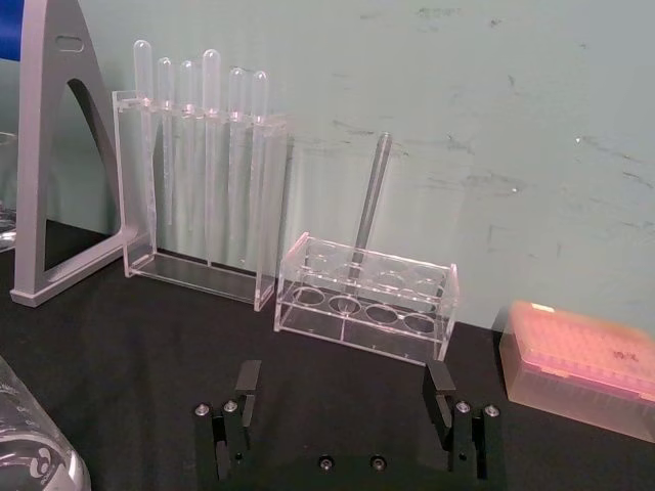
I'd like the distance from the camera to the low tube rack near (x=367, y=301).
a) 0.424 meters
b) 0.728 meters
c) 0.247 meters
a
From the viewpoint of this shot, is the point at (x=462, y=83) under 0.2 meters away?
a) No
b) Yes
a
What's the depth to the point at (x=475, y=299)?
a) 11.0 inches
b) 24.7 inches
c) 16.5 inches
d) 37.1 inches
c
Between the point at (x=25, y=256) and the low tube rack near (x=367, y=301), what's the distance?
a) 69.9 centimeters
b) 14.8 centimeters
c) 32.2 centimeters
c
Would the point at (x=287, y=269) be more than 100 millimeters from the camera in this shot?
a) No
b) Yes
b
